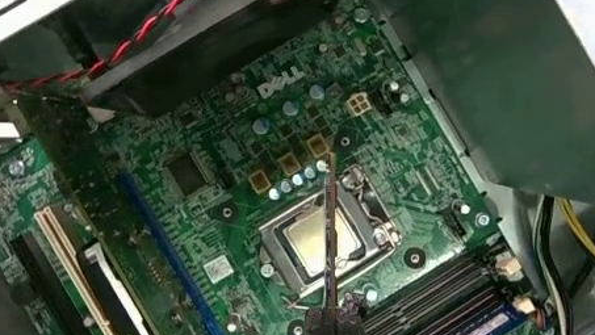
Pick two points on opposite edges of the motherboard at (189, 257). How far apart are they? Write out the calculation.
True size: about 24.8 cm
Opposite edges: (29, 311), (463, 166)
Size in the image = sqrt((463 - 29)^2 + (311 - 166)^2) = 458 px
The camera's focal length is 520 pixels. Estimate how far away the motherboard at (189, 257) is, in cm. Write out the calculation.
Distance = focal length * true size / size in the image = 520 * 24.8 / 458 = 28.2 cm
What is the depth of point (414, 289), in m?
0.284
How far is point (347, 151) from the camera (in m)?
0.286
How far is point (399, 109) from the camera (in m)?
0.290
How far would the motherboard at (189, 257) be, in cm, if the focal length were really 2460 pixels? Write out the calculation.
Distance = focal length * true size / size in the image = 2460 * 24.8 / 458 = 133.2 cm
